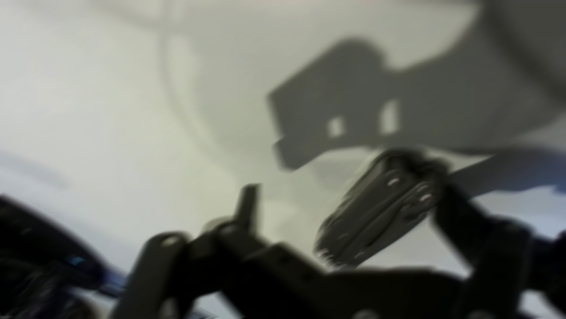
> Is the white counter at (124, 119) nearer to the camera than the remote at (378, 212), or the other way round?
the remote
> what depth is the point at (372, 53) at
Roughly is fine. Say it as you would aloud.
one hundred twenty-four millimetres
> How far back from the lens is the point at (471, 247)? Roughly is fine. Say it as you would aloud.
one hundred twenty-nine millimetres
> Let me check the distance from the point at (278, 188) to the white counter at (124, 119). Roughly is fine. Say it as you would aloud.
ninety-nine millimetres
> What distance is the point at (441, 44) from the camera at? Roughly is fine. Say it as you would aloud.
one hundred sixteen millimetres
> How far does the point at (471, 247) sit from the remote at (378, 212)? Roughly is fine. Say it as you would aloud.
forty-one millimetres
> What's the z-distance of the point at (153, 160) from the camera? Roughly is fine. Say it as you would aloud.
two hundred twelve millimetres
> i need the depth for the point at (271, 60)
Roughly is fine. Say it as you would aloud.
one hundred thirty-seven millimetres
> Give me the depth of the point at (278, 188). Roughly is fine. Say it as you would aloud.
one hundred ninety-nine millimetres
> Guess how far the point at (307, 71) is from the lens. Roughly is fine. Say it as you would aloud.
one hundred thirty-seven millimetres
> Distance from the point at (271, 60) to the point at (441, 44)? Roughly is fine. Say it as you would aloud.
sixty-five millimetres
